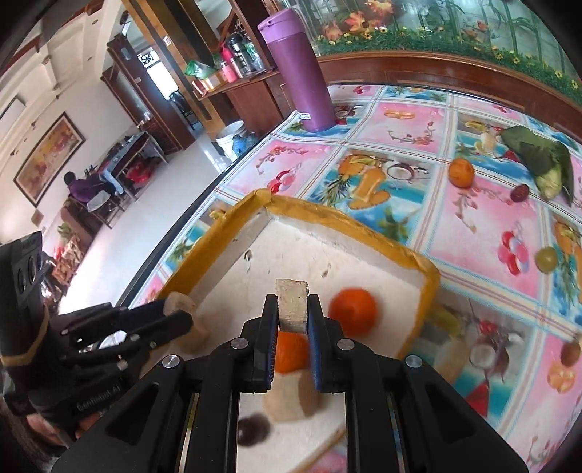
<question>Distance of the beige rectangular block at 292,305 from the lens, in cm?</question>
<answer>11.3 centimetres</answer>
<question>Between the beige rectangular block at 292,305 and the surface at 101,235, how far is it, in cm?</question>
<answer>416.3 centimetres</answer>
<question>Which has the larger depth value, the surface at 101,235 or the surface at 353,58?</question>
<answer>the surface at 101,235</answer>
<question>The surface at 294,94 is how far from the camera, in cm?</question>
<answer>30.1 centimetres</answer>
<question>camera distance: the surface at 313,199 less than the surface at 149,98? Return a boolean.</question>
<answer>true</answer>
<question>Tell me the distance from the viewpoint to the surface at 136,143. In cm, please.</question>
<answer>256.6 centimetres</answer>
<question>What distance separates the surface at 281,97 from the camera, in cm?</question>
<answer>117.6 centimetres</answer>
